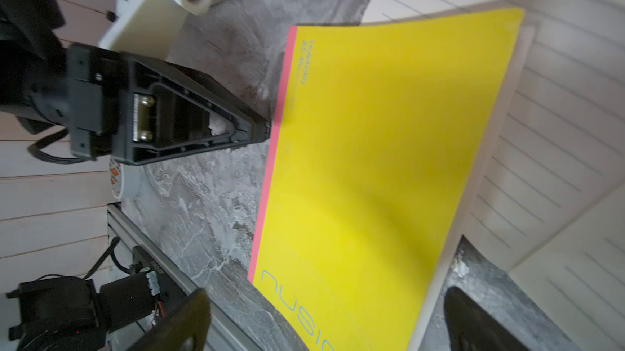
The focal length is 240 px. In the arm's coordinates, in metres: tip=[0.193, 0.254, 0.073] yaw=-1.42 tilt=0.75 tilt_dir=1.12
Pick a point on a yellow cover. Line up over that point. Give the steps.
Yellow cover: pixel (389, 93)
Going straight down, the gripper lands at: (392, 252)
Gap right in the image ≈ -0.003 m
Gap up in the image ≈ 0.085 m
Image right, in the arm's axes = (cos(yaw), sin(yaw)) = (cos(-1.42), sin(-1.42)) = (0.150, -0.989)
Image up, in the arm's axes = (-sin(yaw), cos(yaw)) = (0.989, 0.150)
Move = gap right × image right + gap up × image up = -0.003 × (0.150, -0.989) + 0.085 × (0.989, 0.150) = (0.084, 0.016) m
Goal = tip + move = (0.193, 0.254) + (0.084, 0.016) = (0.277, 0.270) m
Distance to move = √(0.084² + 0.016²) = 0.086 m
Already lined up (within 0.02 m)? 0.086 ≥ 0.02, so no
